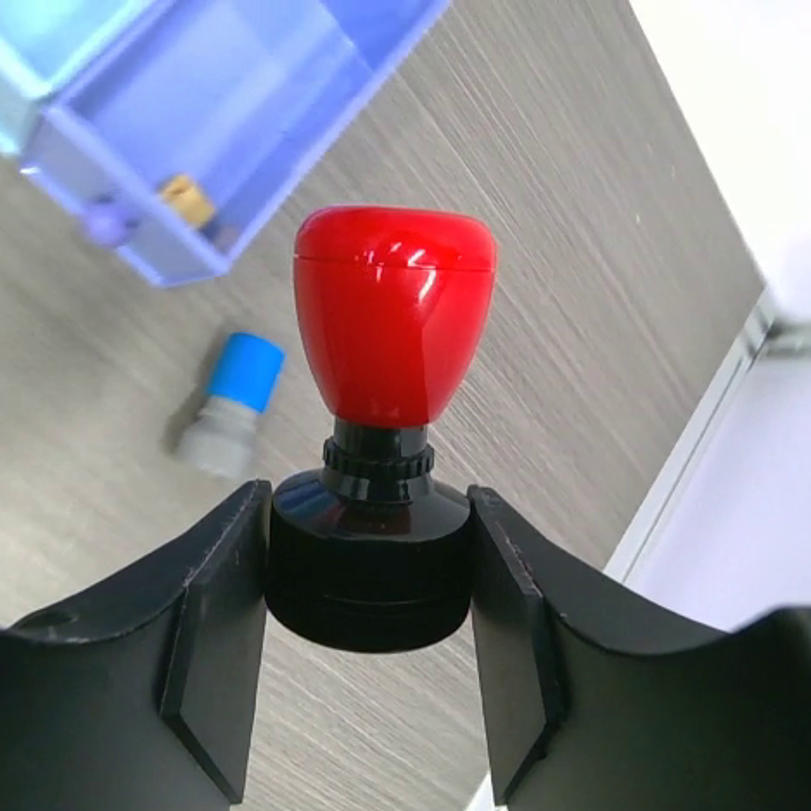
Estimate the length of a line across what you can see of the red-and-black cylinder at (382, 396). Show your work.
Actual span ≈ 7.5 cm
Endpoints: (363, 651), (397, 208)
Apparent span = √((397 - 363)² + (651 - 208)²) = 444 px
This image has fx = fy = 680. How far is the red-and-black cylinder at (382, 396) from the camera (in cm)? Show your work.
Depth = focal length · actual span / apparent span = 680 · 7.5 / 444 = 11.5 cm
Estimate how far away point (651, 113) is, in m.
0.481
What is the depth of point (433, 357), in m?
0.114
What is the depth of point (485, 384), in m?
0.410
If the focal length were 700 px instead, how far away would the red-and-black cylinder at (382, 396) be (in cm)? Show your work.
Depth = focal length · actual span / apparent span = 700 · 7.5 / 444 = 11.8 cm
